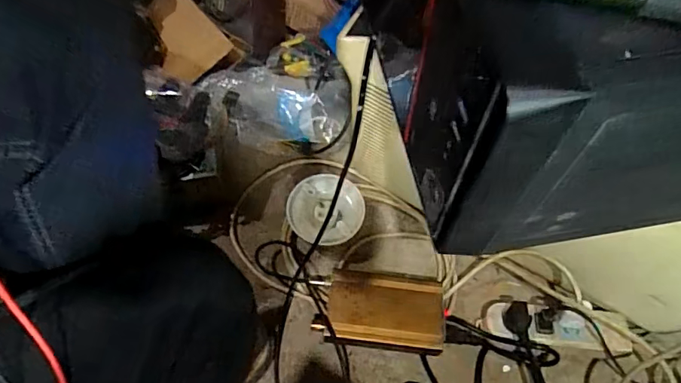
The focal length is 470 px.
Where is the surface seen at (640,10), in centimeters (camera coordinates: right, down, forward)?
(11.7, -7.1, 18.3)

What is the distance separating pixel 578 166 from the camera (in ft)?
0.759

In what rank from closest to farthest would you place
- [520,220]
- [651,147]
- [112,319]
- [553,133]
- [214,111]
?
[553,133] → [651,147] → [520,220] → [112,319] → [214,111]

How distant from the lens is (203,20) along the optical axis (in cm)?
74.3

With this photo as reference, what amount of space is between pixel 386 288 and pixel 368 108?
225 millimetres

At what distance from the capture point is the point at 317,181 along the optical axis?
2.216 ft

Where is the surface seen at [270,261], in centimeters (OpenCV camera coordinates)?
(-10.2, 10.1, 67.7)

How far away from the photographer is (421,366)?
595 millimetres

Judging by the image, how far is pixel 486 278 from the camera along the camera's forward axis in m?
0.651

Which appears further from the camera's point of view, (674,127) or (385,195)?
(385,195)

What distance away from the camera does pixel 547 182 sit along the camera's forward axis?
24.0cm

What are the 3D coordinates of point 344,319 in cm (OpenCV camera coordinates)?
(0.5, 15.5, 56.9)

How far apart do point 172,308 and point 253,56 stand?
0.574 m

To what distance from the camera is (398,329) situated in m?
0.566

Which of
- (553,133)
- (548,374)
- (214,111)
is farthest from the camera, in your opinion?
(214,111)

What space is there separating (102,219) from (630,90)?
0.347 metres

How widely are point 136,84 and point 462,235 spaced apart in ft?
0.785

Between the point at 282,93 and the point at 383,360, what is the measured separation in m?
0.399

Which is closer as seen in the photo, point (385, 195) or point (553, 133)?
point (553, 133)

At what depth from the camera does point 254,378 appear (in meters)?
0.565

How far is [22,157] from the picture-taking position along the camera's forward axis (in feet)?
0.855

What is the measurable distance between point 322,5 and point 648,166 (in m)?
0.638

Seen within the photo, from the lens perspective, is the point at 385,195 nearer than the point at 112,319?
No
